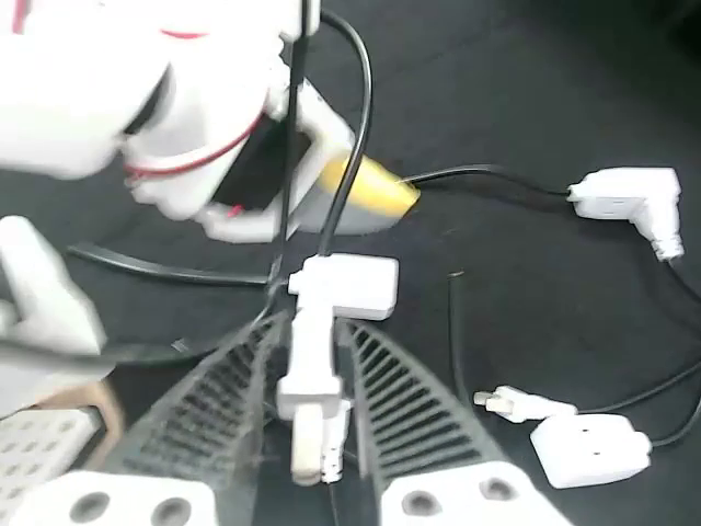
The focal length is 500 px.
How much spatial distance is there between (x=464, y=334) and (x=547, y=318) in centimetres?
5.2

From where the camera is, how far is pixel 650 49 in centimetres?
40.8

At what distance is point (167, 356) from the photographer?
26.2 cm

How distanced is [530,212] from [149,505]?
301 millimetres

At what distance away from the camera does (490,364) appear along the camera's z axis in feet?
0.910

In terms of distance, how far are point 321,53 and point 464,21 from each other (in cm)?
12.4

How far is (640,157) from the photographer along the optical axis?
0.355 metres

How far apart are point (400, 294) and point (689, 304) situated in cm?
18.1

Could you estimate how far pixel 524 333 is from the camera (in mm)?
287

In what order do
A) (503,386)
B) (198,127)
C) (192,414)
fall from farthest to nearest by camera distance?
(503,386), (198,127), (192,414)

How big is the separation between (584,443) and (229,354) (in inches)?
8.19

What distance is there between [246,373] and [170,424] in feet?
0.064

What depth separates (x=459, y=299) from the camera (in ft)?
0.960

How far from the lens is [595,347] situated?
288mm

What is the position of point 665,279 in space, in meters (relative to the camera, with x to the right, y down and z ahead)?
(0.201, 0.015, 0.313)

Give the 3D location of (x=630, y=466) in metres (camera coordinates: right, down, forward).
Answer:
(0.139, 0.102, 0.242)

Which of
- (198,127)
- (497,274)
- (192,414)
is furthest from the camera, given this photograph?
(497,274)

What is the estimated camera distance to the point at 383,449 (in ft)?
0.289

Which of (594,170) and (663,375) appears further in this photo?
(594,170)

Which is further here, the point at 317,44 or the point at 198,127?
the point at 317,44

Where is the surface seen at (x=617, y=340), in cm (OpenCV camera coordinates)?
(15.9, 4.9, 29.1)

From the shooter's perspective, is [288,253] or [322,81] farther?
[322,81]

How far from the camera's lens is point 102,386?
25.2cm
